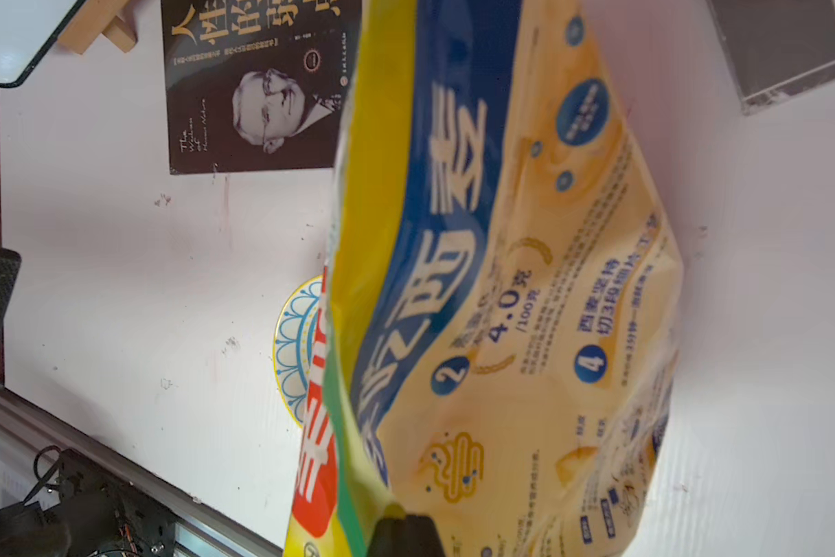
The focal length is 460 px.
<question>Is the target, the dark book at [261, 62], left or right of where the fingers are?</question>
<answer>Hmm, left.</answer>
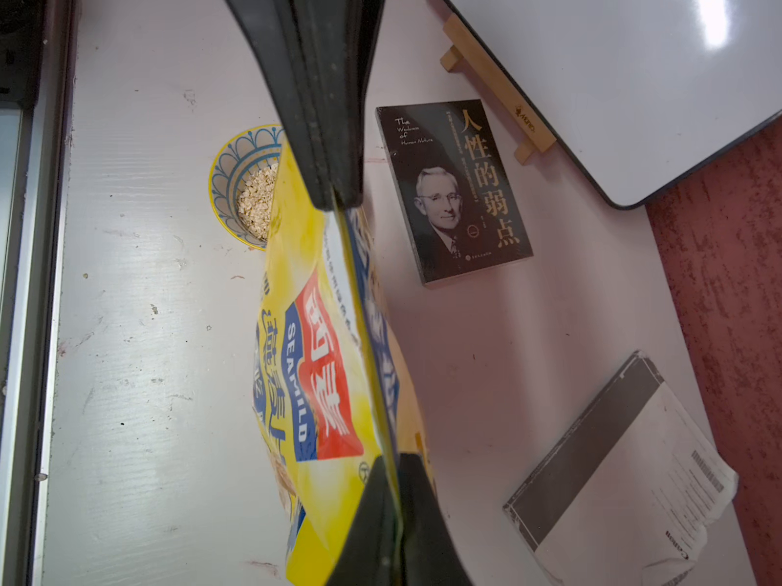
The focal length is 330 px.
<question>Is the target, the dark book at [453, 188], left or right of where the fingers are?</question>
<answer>Hmm, right.</answer>
